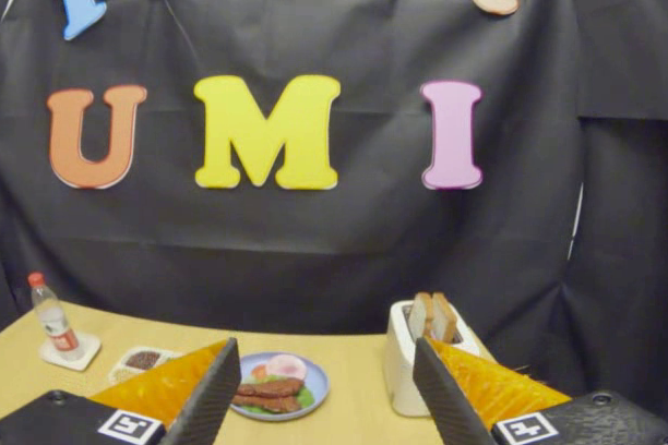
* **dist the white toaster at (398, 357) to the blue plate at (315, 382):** 7in
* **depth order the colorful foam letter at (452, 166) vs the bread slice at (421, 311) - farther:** the colorful foam letter
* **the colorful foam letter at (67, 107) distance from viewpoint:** 28in
